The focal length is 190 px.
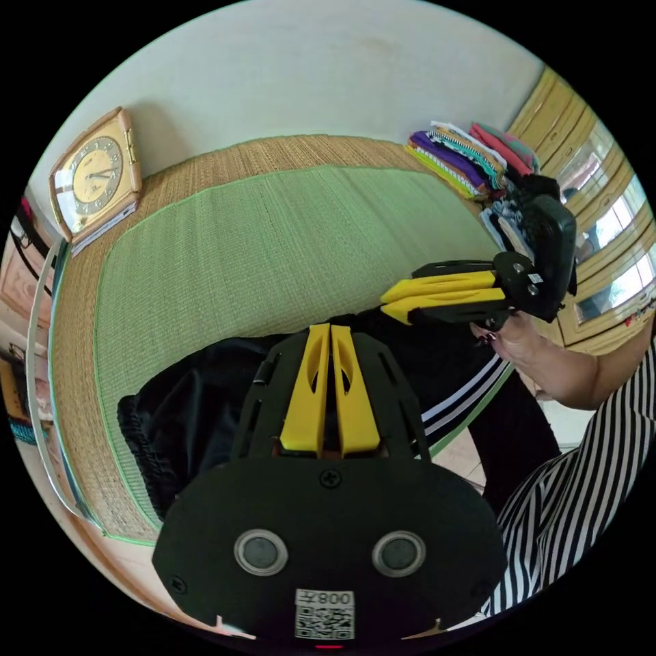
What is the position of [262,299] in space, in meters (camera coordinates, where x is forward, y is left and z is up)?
(0.290, 0.108, 0.055)

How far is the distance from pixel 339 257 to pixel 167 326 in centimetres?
31.7

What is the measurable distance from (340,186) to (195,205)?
352mm

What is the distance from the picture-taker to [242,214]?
0.327 meters

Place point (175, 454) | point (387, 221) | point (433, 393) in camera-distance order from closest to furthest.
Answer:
1. point (175, 454)
2. point (433, 393)
3. point (387, 221)

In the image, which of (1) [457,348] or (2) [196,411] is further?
(1) [457,348]

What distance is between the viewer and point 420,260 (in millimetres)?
372

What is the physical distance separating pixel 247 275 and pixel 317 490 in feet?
1.050

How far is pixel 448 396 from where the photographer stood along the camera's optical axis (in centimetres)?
28.2

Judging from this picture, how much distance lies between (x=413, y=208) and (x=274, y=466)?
23.12 inches

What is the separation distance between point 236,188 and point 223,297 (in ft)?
0.966

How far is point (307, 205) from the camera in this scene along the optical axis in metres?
0.359

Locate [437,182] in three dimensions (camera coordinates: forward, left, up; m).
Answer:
(0.533, -0.408, 0.580)

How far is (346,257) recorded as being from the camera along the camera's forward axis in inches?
13.25

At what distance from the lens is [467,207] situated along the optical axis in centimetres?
52.5

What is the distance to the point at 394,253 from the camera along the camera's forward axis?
362 millimetres

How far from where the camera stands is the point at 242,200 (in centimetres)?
33.7

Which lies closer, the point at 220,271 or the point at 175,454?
the point at 175,454

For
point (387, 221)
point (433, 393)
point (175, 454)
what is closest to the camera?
point (175, 454)

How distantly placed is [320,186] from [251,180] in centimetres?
17.5

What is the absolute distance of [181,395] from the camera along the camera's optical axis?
8.33 inches

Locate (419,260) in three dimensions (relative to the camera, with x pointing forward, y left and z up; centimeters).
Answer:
(37.1, -19.0, 15.8)

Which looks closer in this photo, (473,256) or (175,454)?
(175,454)
